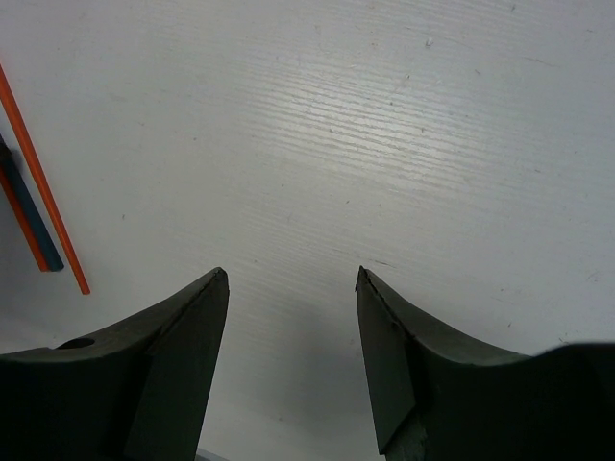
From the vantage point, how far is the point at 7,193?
26.4 cm

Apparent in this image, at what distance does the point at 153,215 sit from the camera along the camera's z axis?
9.71 inches

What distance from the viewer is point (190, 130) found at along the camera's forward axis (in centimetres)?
23.9

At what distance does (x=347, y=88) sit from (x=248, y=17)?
77mm

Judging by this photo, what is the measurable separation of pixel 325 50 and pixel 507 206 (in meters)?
0.139

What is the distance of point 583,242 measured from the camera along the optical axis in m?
0.204

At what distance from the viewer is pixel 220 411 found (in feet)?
0.809

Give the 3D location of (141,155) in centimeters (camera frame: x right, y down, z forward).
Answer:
(-10.9, -5.3, 24.6)

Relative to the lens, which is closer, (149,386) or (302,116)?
(149,386)

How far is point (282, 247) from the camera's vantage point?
23.3cm

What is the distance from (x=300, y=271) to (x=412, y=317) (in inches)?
5.53

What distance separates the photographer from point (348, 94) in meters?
0.221

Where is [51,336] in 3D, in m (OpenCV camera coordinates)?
(-0.183, 0.072, 0.265)

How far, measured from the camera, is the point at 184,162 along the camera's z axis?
0.241 metres

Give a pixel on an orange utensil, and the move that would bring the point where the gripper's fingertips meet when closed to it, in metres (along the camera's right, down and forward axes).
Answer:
(43,182), offset (-0.177, -0.054, 0.110)

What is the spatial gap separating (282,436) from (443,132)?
0.211 m

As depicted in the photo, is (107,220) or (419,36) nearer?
(419,36)
